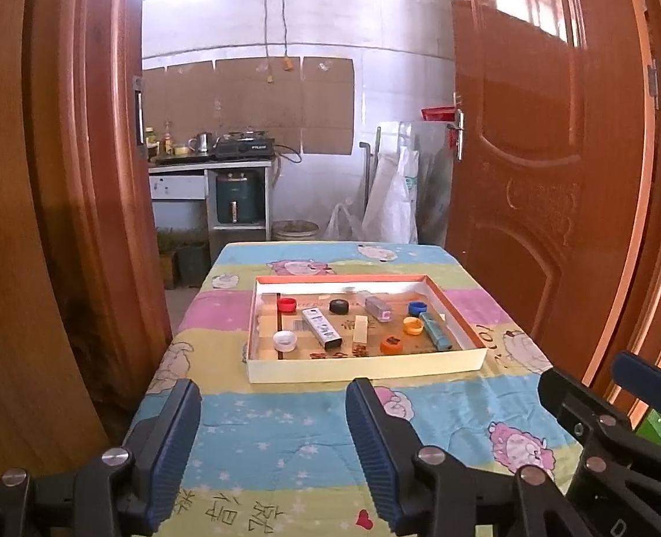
| the white cap at (x=285, y=340) distance from lens | 45.1 cm |
| the white remote-like stick at (x=322, y=327) depth (from camera) | 47.3 cm |
| camera-nearest of the pastel cartoon-sheep cloth at (x=307, y=446) and the blue lighter at (x=436, y=331) | The pastel cartoon-sheep cloth |
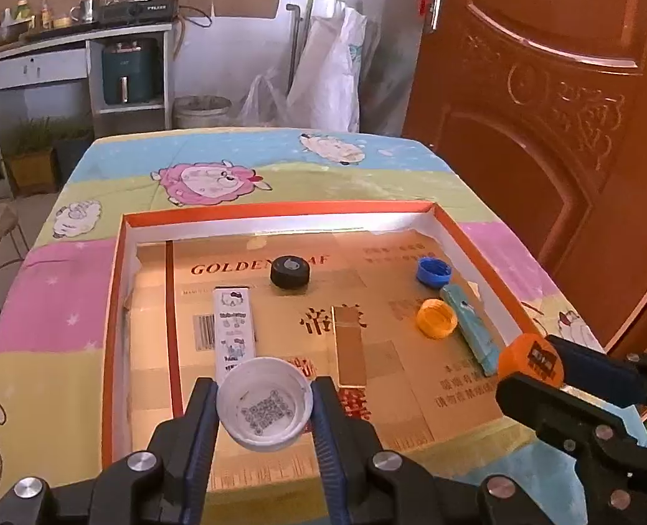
| the black cap at (x=289, y=272) distance from lens | 28.0 cm |
| the gold-ish flat strip at (x=347, y=347) depth (from camera) | 24.9 cm |
| camera-nearest of the yellow-orange cap at (x=436, y=319) and the surface at (x=45, y=387) | The surface at (x=45, y=387) |
